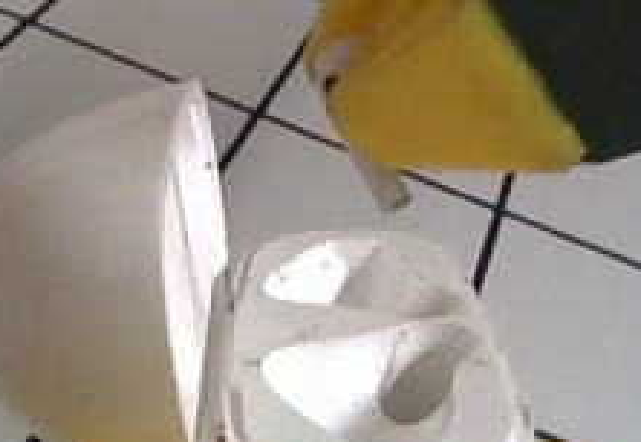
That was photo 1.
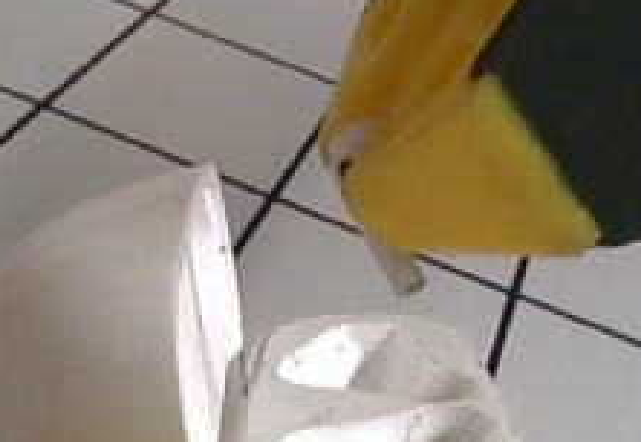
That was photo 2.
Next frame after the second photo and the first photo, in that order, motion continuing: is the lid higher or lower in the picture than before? Higher.
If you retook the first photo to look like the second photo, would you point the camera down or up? Up.
